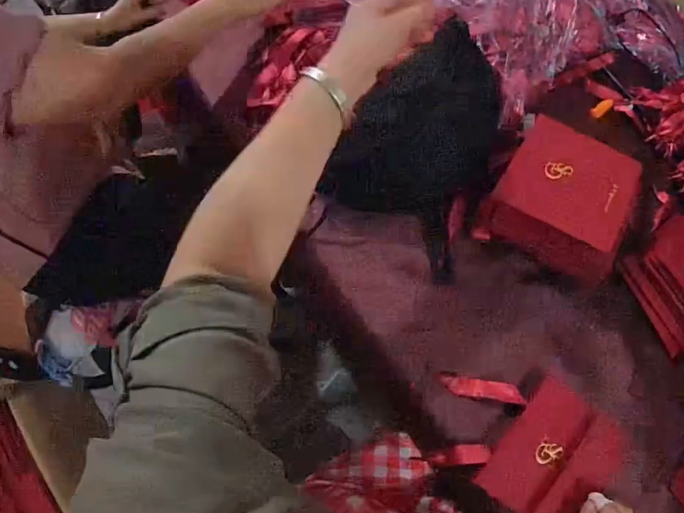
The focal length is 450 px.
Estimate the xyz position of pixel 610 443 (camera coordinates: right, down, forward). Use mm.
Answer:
(284, 199, 384)

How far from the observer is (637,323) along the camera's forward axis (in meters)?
0.43

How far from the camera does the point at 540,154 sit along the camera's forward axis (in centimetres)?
45.7

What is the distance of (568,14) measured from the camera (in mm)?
553

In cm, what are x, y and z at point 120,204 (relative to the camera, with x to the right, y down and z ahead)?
(-32.8, -8.0, 60.1)

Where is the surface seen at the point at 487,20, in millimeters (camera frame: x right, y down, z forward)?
(184, -321, 516)

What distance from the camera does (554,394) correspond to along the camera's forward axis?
16.38 inches

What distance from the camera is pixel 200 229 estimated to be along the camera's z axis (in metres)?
0.31

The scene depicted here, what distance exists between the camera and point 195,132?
0.64m

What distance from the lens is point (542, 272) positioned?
46.3 centimetres

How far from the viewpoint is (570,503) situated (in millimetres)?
370

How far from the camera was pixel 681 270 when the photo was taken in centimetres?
42.1
